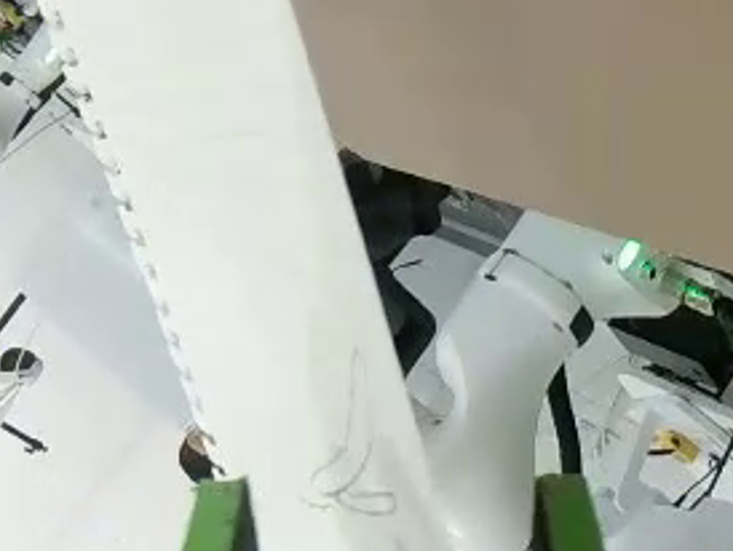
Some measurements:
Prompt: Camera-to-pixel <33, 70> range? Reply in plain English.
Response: Estimated at 2.30m.

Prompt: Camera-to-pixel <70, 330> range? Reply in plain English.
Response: Estimated at 2.89m.

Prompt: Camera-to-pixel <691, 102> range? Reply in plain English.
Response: Estimated at 0.43m.

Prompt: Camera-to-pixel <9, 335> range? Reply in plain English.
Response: Estimated at 2.86m.

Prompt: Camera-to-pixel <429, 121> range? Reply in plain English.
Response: Estimated at 0.70m.

